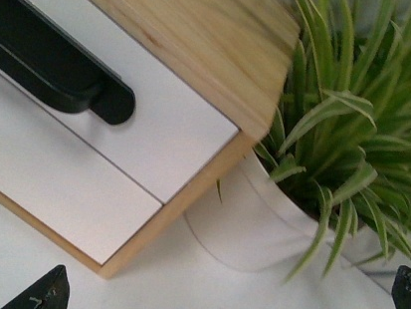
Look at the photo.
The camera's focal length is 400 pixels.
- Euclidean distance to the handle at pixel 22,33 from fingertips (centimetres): 18
